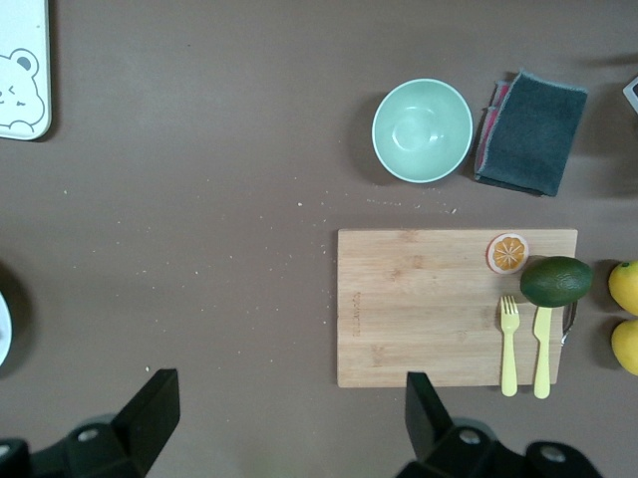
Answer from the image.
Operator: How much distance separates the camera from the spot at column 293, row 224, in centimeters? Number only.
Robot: 53.3
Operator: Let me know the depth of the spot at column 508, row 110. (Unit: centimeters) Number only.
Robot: 48.9
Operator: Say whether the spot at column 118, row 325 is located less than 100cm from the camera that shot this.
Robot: Yes.
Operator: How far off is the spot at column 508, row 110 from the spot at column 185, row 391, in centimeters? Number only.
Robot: 60.7
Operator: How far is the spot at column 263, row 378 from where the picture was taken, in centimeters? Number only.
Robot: 58.3
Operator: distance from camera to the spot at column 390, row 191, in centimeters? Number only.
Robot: 52.4
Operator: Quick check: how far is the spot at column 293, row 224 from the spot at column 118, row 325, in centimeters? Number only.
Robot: 30.1
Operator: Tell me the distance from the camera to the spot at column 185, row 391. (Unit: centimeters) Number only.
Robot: 58.8
